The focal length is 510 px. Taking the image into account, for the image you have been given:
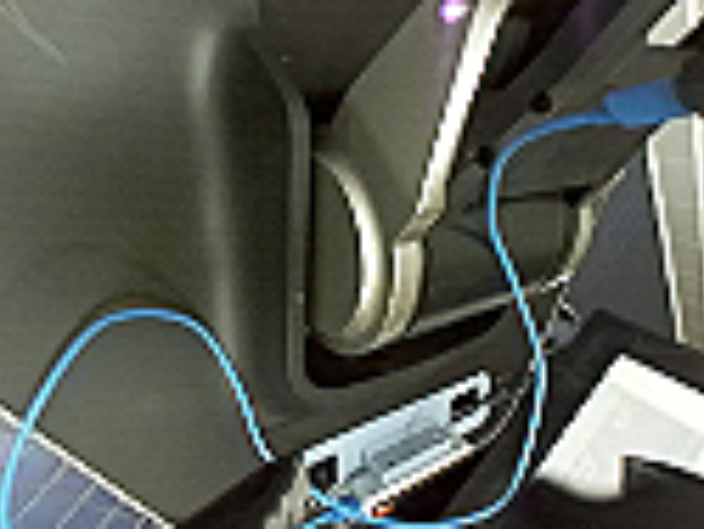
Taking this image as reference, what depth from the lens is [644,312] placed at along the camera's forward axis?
158.1 cm

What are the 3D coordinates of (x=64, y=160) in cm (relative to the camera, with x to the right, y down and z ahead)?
(-13.1, -4.8, 23.5)

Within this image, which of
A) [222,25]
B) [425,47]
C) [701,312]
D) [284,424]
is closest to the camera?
[425,47]

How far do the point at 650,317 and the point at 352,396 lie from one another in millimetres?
1623

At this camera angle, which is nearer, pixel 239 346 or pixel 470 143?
pixel 470 143

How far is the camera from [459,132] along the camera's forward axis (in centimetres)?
21.1

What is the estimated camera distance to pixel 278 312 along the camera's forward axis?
0.938 ft

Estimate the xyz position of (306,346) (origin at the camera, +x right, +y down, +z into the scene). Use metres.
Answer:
(-0.032, 0.058, 0.354)

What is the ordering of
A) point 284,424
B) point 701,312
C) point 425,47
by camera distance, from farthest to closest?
point 701,312 → point 284,424 → point 425,47

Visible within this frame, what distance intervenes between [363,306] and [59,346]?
0.149m

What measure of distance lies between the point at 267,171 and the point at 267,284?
2.47 inches

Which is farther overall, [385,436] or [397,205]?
[385,436]

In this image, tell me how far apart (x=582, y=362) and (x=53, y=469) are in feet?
2.876

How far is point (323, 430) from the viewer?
0.359 metres

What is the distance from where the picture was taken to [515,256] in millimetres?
286

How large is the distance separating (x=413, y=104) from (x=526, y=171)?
0.070 meters

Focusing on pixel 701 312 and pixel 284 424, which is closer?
pixel 284 424

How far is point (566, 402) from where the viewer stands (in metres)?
0.929

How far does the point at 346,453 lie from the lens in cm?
37.4

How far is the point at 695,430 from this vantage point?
2.644 feet

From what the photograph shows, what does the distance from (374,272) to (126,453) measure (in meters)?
0.171

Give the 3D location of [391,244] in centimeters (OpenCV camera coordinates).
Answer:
(1.9, -0.9, 23.8)

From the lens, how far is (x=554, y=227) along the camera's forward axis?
301mm
